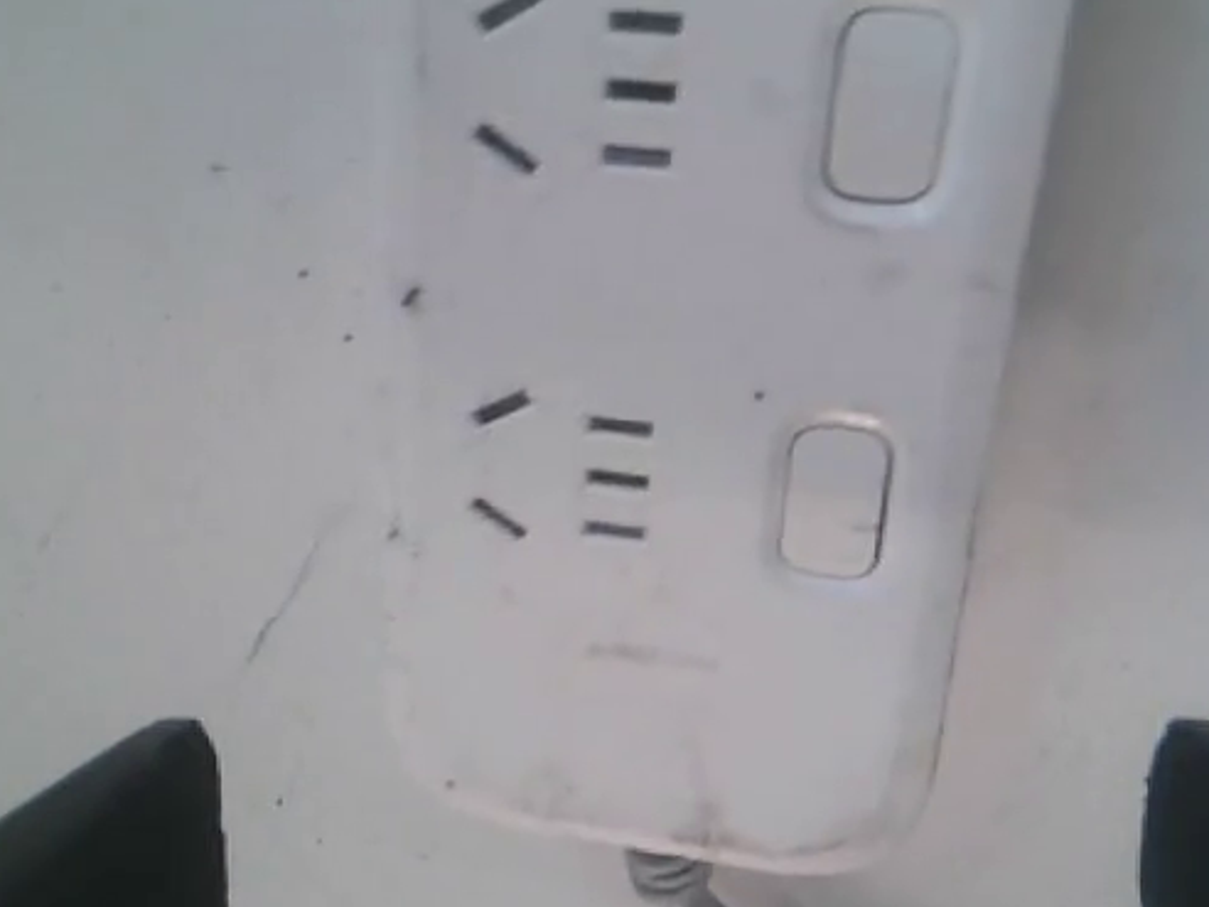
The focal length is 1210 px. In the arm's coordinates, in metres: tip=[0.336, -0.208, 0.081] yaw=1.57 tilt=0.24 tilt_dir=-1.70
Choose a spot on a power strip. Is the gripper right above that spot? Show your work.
Power strip: pixel (728, 183)
Spot straight below the gripper: (736, 685)
Gap right in the image ≈ -0.001 m
Gap up in the image ≈ 0.058 m
Image right, in the arm's axes = (cos(yaw), sin(yaw)) = (cos(1.57), sin(1.57)) = (0.001, 1.000)
Image up, in the arm's axes = (-sin(yaw), cos(yaw)) = (-1.000, 0.001)
Move = gap right × image right + gap up × image up = -0.001 × (0.001, 1.000) + 0.058 × (-1.000, 0.001) = (-0.058, -0.001) m
Goal = tip + move = (0.336, -0.208) + (-0.058, -0.001) = (0.278, -0.209) m
Distance to move = √((-0.058)² + (-0.001)²) = 0.058 m
Lined up (within 0.02 m)? 0.058 ≥ 0.02, so no
